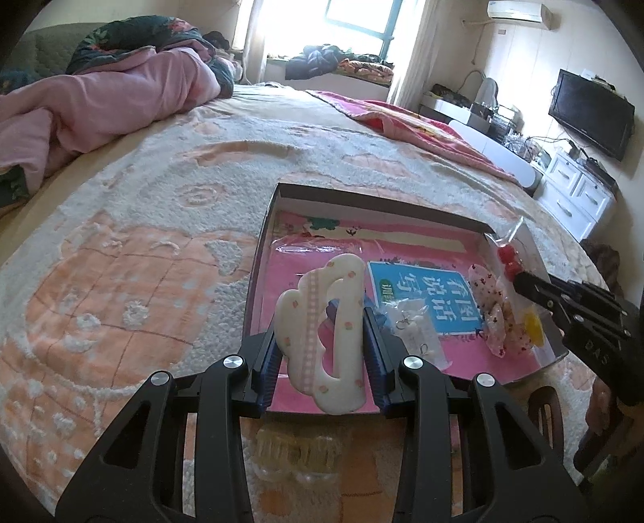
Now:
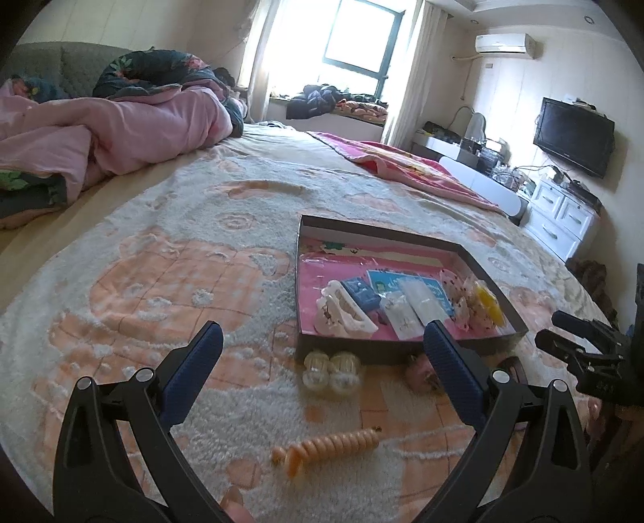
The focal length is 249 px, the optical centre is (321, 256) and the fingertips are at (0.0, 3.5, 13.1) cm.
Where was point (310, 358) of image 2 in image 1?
[263, 440]
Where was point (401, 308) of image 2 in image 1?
[419, 329]
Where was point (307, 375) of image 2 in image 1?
[259, 466]
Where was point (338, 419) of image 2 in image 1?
[307, 510]
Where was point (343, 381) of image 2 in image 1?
[312, 476]
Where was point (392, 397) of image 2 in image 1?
[389, 471]
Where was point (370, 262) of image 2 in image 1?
[373, 247]
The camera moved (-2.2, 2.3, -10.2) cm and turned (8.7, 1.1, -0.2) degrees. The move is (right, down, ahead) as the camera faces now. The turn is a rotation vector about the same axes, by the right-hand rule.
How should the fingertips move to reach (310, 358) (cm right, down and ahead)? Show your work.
In image 1: (263, 440)
Lens distortion: too large to triangulate
Estimated depth ≈ 18.2 cm
Right of the camera ≈ -0.8 cm
Down from the camera ≈ 8.0 cm
From the fingertips = (right, down, depth) − fingertips = (-0.8, 8.0, 18.2) − (0.0, 3.5, 13.1) = (-0.8, 4.5, 5.1) cm
Between the fingers? no
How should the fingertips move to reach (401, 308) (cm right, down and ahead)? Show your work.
In image 1: (419, 329)
Lens distortion: small
With the camera's turn undone = (419, 329) rotated by (-8.7, -1.1, 0.2) degrees = (419, 372)
Parallax in y = 372 − 308 = 64 px
Pixels from centre = 372 − 256 = 116 px
Depth = (focal length × move down − pixels from centre × move ahead) ÷ parallax = (249 × 2.3 − 116 × (-10.2)) ÷ 64 = (572.7 − (-1183.2)) ÷ 64 = 1755.9 ÷ 64 = 27.4 cm
Right of the camera ≈ 9.3 cm
Down from the camera ≈ 6.1 cm
From the fingertips = (right, down, depth) − fingertips = (9.3, 6.1, 27.4) − (0.0, 3.5, 13.1) = (9.3, 2.6, 14.3) cm
Between the fingers? no
